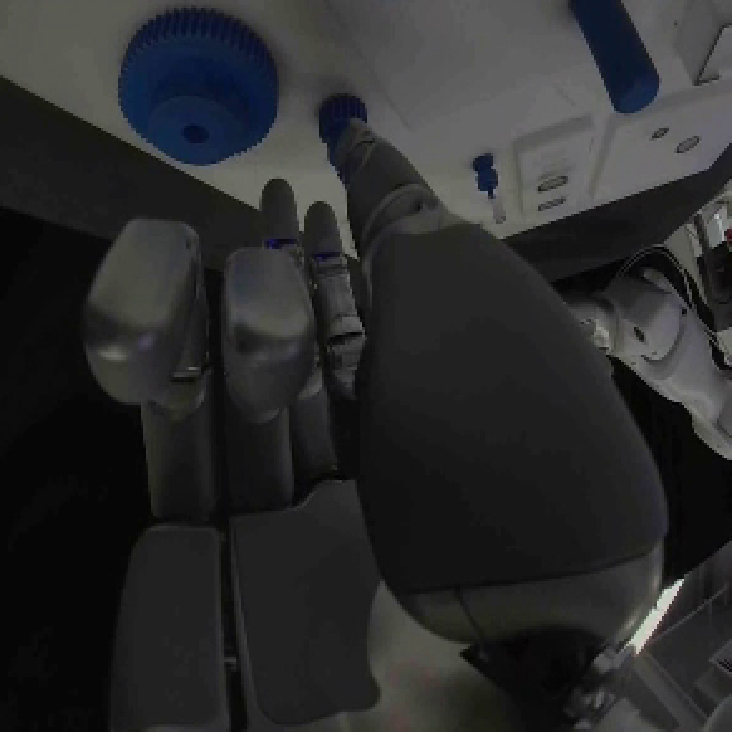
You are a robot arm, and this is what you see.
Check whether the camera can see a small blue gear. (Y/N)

Y.

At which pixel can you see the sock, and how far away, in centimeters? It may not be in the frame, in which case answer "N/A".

N/A

